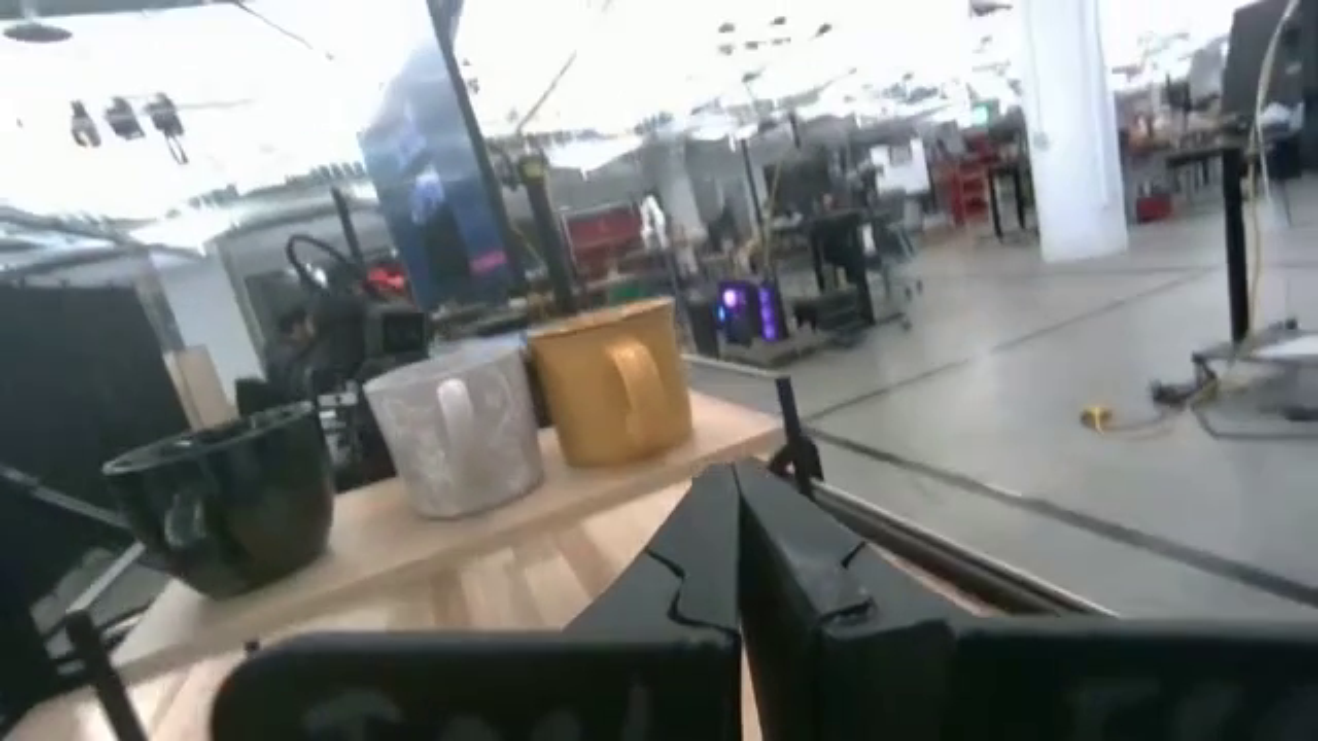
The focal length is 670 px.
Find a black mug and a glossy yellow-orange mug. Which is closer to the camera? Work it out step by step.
Black mug: at (221, 490), depth ≈ 34.2 cm
Glossy yellow-orange mug: at (606, 353), depth ≈ 42.1 cm
Compare the depths: 34.2 < 42.1
Closer: black mug
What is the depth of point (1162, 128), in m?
4.845
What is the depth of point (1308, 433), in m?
2.306
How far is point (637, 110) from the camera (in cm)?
489.4
